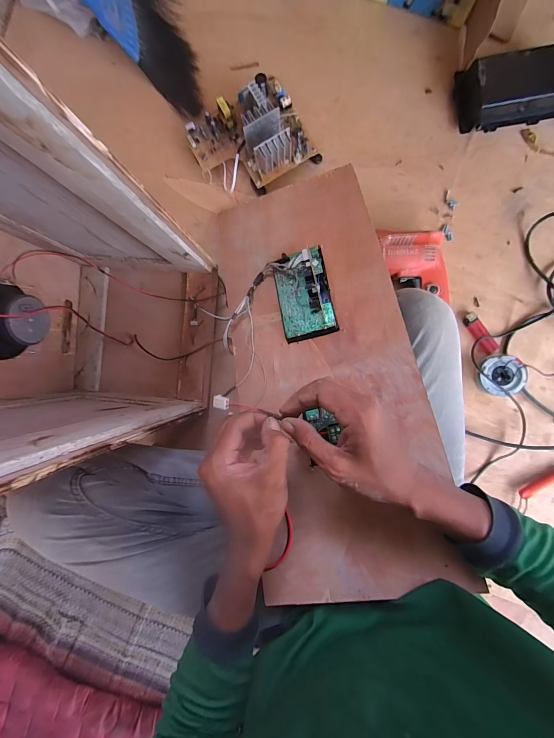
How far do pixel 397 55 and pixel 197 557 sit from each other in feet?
2.81

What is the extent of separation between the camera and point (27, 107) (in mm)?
200

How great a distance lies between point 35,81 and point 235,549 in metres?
0.38

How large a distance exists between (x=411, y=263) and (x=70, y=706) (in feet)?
3.36

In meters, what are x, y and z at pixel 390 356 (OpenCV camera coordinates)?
(0.152, -0.017, 0.420)

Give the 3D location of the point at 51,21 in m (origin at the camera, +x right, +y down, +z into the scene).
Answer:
(-0.415, -0.642, 0.577)

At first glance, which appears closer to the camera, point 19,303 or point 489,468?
point 19,303

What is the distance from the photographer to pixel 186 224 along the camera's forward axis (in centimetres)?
58.3

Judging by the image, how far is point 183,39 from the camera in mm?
569

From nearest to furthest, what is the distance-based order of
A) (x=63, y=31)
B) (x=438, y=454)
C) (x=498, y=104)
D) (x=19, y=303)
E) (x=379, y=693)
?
(x=379, y=693)
(x=438, y=454)
(x=19, y=303)
(x=498, y=104)
(x=63, y=31)

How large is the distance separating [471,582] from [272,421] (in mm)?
275

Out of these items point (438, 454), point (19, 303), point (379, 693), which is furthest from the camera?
point (19, 303)

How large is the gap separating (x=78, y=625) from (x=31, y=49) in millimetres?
1101

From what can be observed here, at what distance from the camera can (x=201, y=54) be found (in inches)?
22.46

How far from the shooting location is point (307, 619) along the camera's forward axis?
1.249 feet

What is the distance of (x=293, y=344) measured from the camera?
1.525ft

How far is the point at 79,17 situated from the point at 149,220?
533mm

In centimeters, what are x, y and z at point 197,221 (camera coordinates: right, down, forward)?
(-14.7, -27.3, 58.1)

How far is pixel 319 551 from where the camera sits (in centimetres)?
38.1

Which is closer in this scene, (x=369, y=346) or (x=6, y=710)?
(x=369, y=346)

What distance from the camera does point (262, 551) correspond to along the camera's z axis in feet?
0.96

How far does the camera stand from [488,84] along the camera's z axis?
1.620 ft

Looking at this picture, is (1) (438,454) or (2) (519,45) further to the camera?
(2) (519,45)
